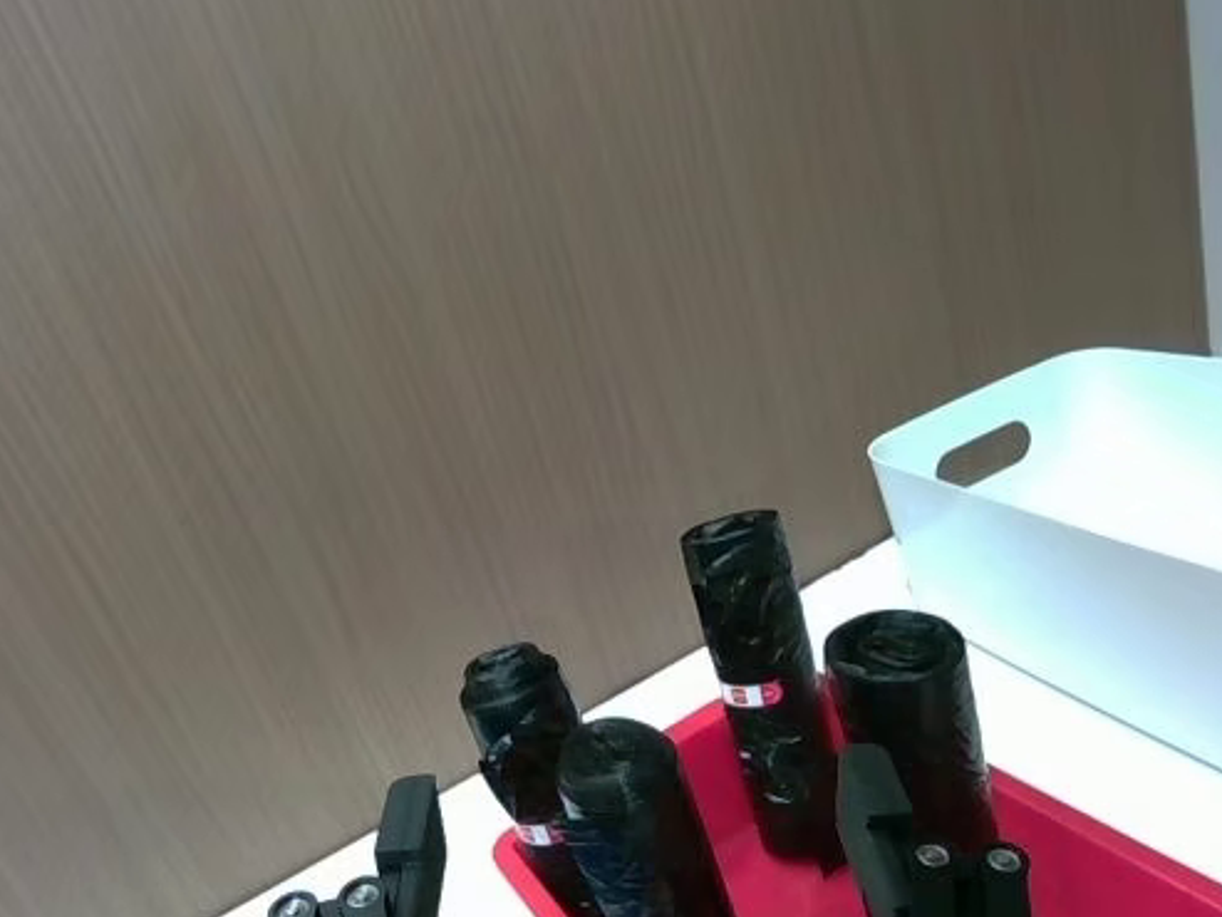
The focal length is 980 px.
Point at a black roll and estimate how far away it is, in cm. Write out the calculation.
Location: (635, 833)
Edges: (592, 884), (708, 842)
Size in pixels = √((708 - 592)² + (884 - 842)²) = 123 px
Actual size ≈ 4.0 cm
Distance = focal length × actual size / size in pixels = 980 × 4.0 / 123 = 31.9 cm
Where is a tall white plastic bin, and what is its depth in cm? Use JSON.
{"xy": [1176, 561], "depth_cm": 39.9}
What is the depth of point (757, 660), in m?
0.432
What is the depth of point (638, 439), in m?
0.624
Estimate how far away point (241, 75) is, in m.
0.485
